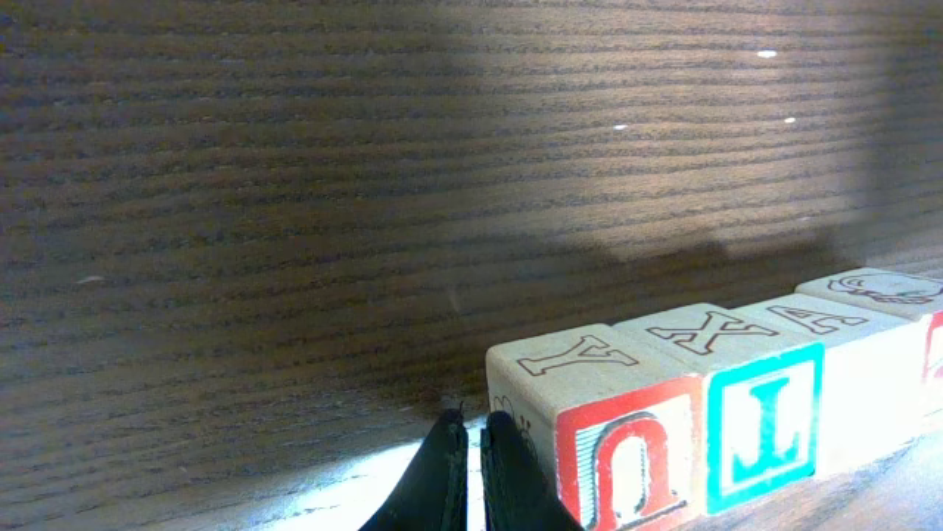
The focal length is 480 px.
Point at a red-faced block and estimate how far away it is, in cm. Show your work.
Pixel: (626, 444)
Opposite edges: (520, 429), (700, 425)
Span in pixels = √((700 - 520)² + (429 - 425)²) = 180 px
Physical span ≈ 3.1 cm
Distance from the camera = focal length · physical span / span in pixels = 480 · 3.1 / 180 = 8.3 cm
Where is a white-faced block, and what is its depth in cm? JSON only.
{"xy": [870, 375], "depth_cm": 9.8}
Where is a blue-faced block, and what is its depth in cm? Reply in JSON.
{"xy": [759, 421], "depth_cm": 8.8}
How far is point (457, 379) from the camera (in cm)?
9.9
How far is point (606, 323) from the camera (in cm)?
11.0
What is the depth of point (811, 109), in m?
0.120
